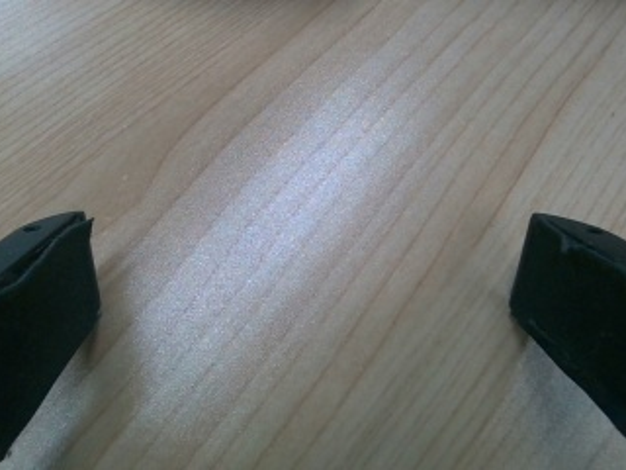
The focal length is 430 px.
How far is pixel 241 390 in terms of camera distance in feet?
0.291

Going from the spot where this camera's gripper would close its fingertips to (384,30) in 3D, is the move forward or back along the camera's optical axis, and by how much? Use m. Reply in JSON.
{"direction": "forward", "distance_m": 0.020}

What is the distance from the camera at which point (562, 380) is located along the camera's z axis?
9.6 cm

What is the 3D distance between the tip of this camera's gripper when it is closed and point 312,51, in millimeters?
58

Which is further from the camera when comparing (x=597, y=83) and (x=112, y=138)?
(x=597, y=83)

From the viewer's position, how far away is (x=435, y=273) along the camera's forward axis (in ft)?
0.338

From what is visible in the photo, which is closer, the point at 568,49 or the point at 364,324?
the point at 364,324

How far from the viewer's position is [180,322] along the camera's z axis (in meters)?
0.093

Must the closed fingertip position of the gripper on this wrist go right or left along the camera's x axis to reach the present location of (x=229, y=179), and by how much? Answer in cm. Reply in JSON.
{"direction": "left", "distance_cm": 2.2}

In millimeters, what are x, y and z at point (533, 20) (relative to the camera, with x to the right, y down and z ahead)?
(69, -67, 139)

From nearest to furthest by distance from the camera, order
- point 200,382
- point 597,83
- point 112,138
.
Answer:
point 200,382 < point 112,138 < point 597,83

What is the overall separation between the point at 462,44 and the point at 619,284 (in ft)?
0.306

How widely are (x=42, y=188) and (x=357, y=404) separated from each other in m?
0.092

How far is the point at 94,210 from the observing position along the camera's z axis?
0.332 ft

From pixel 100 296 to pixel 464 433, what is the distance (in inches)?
3.32

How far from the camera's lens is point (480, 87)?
12.6 centimetres

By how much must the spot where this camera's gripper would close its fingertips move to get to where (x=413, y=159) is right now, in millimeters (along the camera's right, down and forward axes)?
(26, -22, 3)

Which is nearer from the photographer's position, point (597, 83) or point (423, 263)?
point (423, 263)

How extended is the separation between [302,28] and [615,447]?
5.15 inches

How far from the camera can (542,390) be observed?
0.095 meters

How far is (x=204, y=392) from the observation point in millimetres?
88

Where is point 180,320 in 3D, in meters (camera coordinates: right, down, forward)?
(-0.030, 0.019, 0.093)

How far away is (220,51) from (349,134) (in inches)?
1.84

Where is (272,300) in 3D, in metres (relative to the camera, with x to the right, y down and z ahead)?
(-0.009, 0.015, 0.097)

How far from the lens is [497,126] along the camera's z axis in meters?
0.121

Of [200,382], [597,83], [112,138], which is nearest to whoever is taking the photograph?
[200,382]

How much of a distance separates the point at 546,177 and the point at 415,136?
0.035 meters
